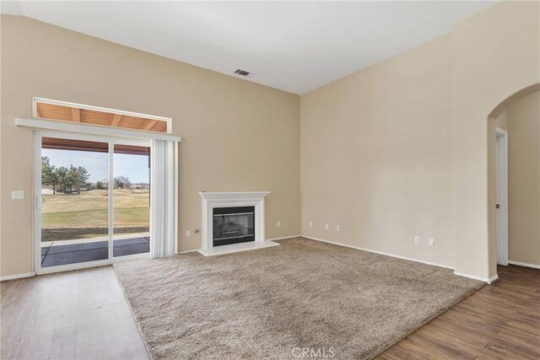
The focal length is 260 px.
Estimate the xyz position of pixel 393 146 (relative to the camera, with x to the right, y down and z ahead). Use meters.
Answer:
(2.27, -0.62, 4.71)

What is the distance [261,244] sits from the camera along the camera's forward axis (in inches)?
222

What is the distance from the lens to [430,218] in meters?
4.17

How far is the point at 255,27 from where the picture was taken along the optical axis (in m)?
3.84

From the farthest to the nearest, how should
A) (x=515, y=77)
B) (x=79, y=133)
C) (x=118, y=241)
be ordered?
(x=118, y=241) > (x=79, y=133) > (x=515, y=77)

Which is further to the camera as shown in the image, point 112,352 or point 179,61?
point 179,61

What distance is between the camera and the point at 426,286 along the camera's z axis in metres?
3.25

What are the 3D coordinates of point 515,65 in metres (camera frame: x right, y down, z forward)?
(3.06, -1.43, 3.21)

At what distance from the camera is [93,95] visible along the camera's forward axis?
4113 millimetres

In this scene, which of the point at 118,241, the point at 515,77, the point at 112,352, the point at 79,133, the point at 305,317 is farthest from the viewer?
the point at 118,241

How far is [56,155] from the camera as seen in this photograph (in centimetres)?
396

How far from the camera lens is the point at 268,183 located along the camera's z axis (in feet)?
20.2

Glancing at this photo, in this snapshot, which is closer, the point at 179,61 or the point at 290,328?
the point at 290,328

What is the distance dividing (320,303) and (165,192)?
3.31m

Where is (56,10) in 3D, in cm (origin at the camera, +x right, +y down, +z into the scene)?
(-293, -233, 352)

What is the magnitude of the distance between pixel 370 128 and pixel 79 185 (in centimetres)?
526

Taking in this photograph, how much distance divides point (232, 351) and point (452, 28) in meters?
5.09

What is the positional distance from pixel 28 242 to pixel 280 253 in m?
3.88

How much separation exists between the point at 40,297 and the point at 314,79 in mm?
5863

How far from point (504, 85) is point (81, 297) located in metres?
5.84

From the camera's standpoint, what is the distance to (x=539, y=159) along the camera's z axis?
4066 mm

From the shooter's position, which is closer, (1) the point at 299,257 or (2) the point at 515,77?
(2) the point at 515,77

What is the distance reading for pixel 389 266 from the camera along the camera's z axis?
403 centimetres
